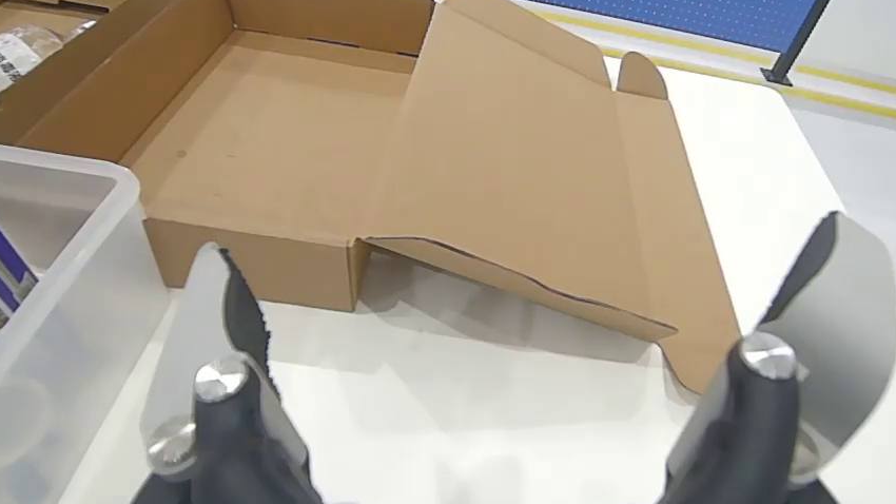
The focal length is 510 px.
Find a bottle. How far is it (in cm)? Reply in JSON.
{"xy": [20, 51], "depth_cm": 34.5}
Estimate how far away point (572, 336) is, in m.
0.333
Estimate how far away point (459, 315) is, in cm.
33.1
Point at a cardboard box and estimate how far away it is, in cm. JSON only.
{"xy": [302, 124], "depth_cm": 43.2}
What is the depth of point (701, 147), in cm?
50.6
